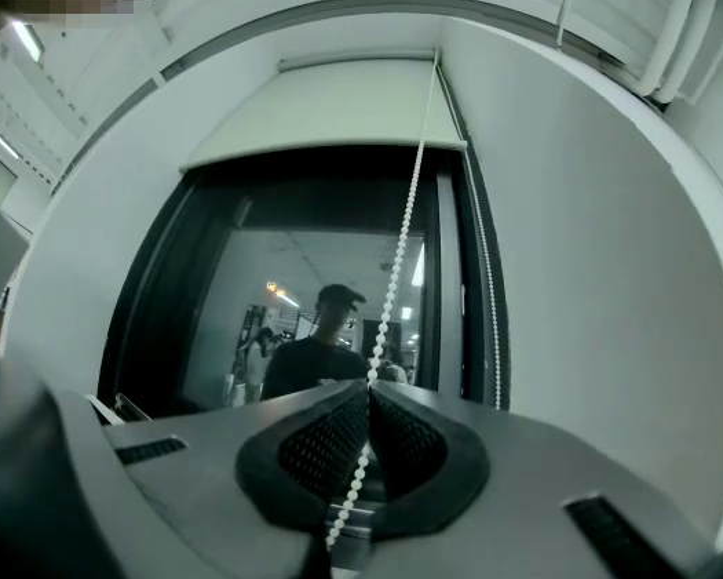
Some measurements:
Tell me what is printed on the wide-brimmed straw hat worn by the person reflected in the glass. It's a dark cap, not a straw hat.
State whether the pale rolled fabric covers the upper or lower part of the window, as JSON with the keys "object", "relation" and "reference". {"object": "pale fabric", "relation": "covers the upper part of", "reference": "window"}
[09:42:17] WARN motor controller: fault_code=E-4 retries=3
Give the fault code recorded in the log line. E-4
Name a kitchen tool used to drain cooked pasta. a colander
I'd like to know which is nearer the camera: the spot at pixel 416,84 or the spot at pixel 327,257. the spot at pixel 327,257
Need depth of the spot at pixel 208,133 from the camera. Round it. 47 cm
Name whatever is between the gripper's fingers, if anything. a white beaded chain
